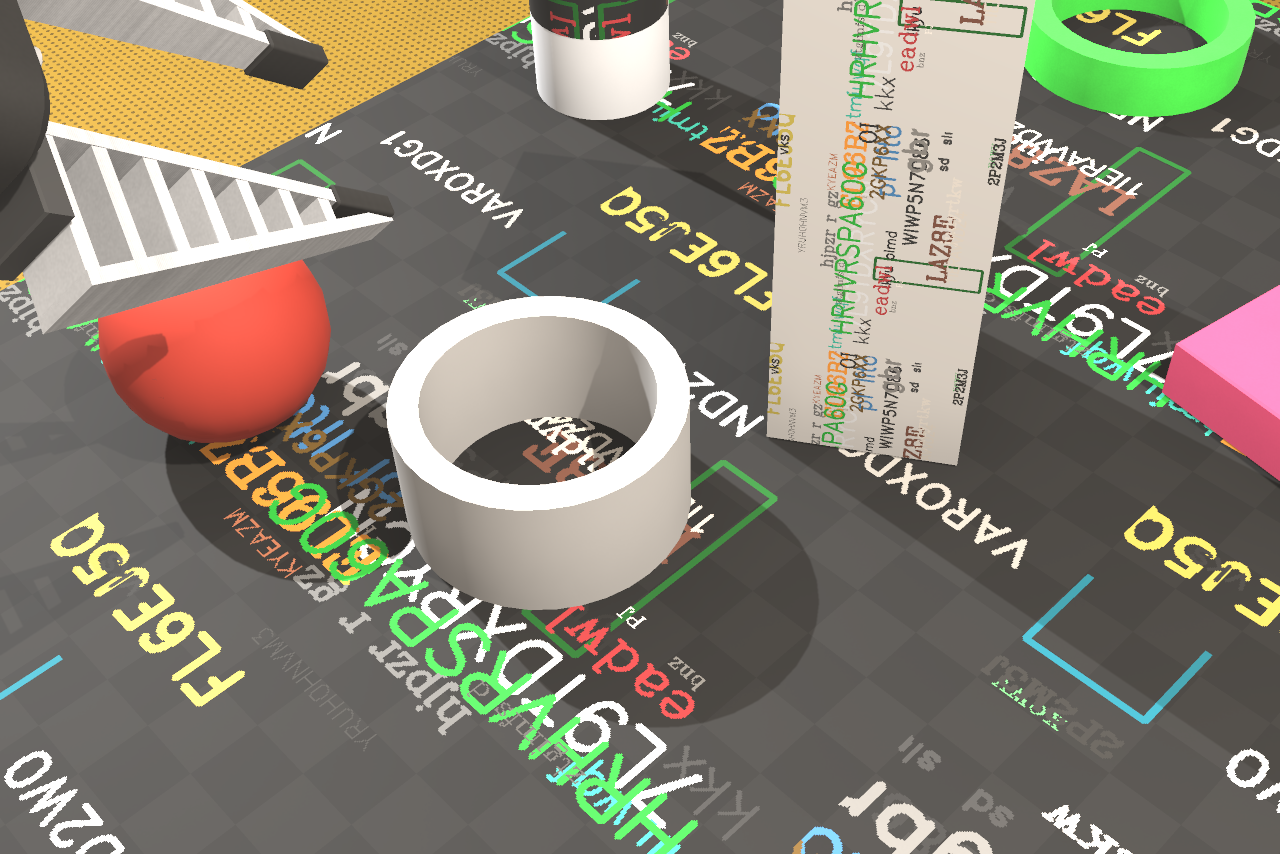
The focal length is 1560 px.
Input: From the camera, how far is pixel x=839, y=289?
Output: It's 48.8 cm away.
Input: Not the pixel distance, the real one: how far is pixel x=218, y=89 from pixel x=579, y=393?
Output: Approximately 137.4 cm.
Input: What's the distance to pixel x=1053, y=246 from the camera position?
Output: I'd say 61.1 cm.
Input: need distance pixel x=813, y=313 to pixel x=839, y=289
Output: Looks like 1.4 cm.
